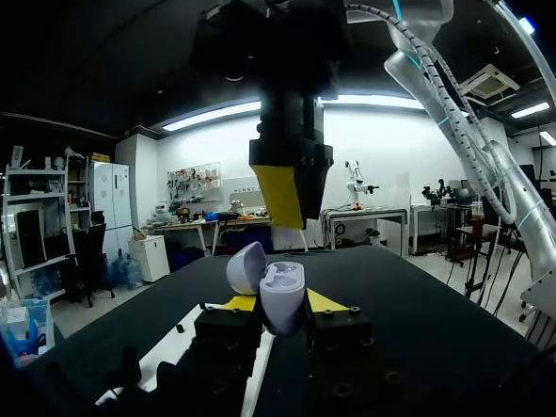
How much more distant than the plain pale-lilac plastic earbud case at column 281, row 298 is the spot at pixel column 153, row 307?
(a) 12 centimeters (b) 41 centimeters (c) 22 centimeters (d) 74 centimeters
c
I'd like to know the distance between the plain pale-lilac plastic earbud case at column 281, row 298 and the spot at pixel column 167, row 233.
(a) 205 centimeters (b) 661 centimeters (c) 114 centimeters (d) 368 centimeters
d
What's the depth to the spot at pixel column 164, row 147?
(a) 195 centimeters (b) 344 centimeters
b
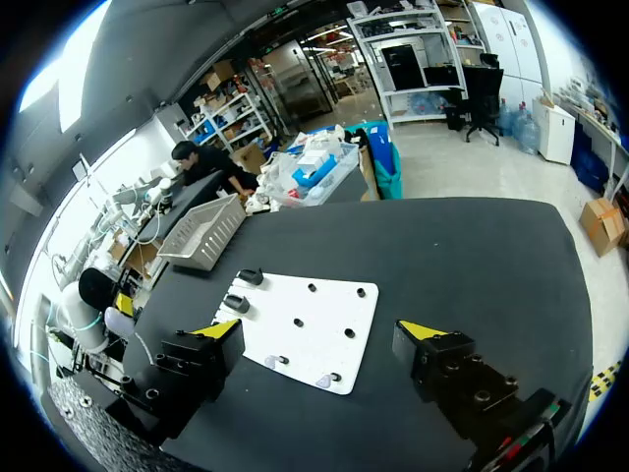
How much more distant than the spot at pixel column 386, row 405 is the board at column 324, row 315?
(a) 11 centimeters (b) 8 centimeters
a
I'd like to know the distance between the board at column 324, row 315 and the spot at pixel column 261, row 192.
(a) 54 centimeters (b) 87 centimeters
b
What's the depth to the spot at pixel column 161, row 265?
(a) 374 centimeters (b) 569 centimeters (c) 246 centimeters
c
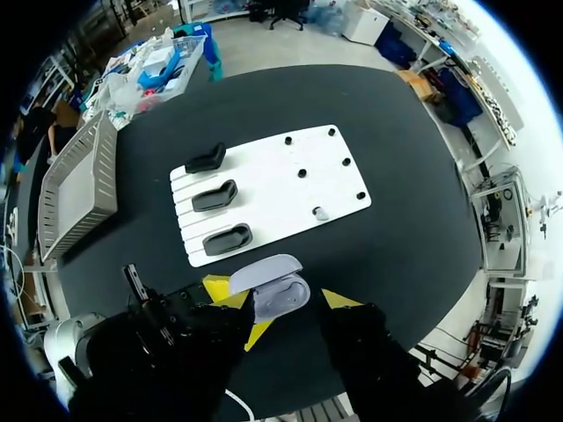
I'd like to know the distance between the white board at column 290, row 176 and the case at column 274, row 285.
(a) 19 centimeters (b) 61 centimeters (c) 109 centimeters (d) 34 centimeters
a
What's the depth to the case at column 274, row 285?
(a) 26 centimeters (b) 17 centimeters (c) 12 centimeters
c
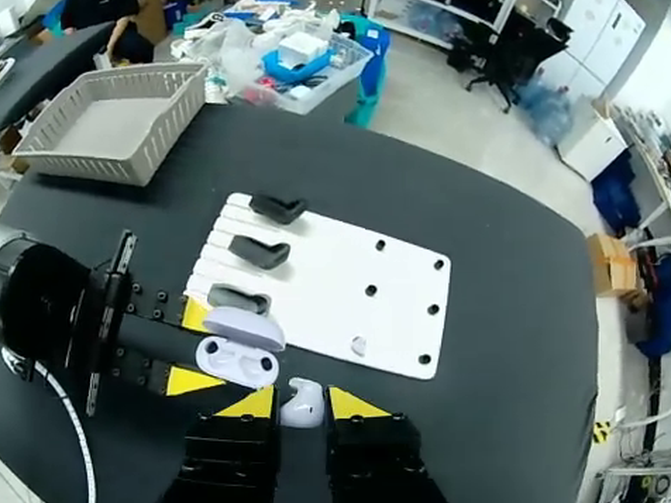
I'd like to know the distance between the spot at pixel column 485, row 165 and the spot at pixel column 546, row 157.
(a) 89 centimeters (b) 329 centimeters (c) 171 centimeters
a
What's the depth to the spot at pixel column 134, row 176?
(a) 33 centimeters (b) 21 centimeters
a
